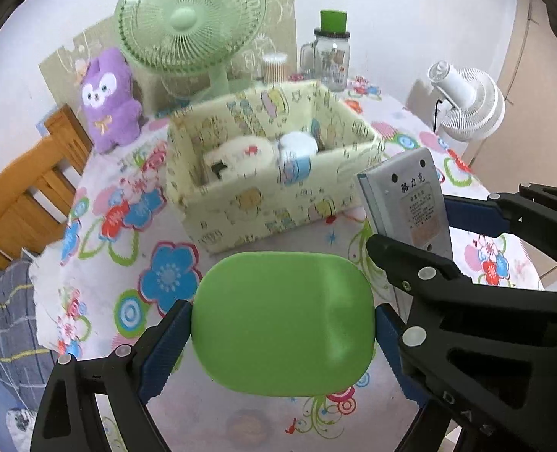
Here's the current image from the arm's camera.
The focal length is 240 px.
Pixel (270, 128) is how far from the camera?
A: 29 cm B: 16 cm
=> A
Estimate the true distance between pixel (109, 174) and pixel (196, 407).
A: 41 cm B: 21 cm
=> A
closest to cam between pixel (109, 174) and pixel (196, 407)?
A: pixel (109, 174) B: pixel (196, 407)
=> B
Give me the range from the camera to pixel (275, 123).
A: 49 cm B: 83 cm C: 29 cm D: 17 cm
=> C
